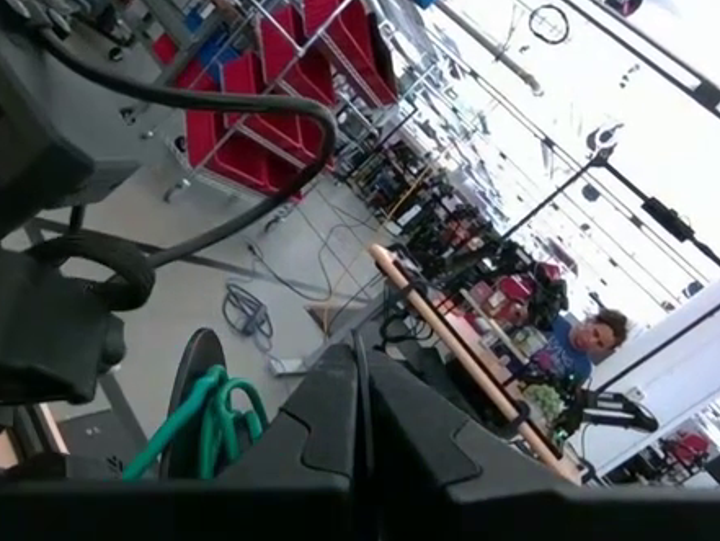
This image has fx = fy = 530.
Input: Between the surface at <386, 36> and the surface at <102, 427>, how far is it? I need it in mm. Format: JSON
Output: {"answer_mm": 3125}
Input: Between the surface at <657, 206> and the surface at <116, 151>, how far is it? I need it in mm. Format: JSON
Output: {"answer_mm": 2925}
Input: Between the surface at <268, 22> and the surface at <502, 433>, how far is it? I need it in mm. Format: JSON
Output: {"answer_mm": 2353}
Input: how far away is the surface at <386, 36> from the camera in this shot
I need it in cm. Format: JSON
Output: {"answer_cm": 328.8}
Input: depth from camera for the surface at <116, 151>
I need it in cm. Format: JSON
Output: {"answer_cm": 18.7}
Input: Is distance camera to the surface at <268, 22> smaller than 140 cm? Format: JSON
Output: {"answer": false}
